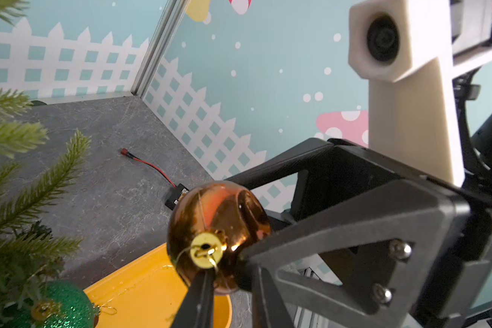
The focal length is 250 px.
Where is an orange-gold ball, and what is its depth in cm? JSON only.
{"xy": [219, 221], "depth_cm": 10.3}
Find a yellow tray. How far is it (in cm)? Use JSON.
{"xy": [139, 294], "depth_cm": 41.6}
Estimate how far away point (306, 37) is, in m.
0.573
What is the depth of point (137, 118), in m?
0.718
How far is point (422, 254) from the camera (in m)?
0.100
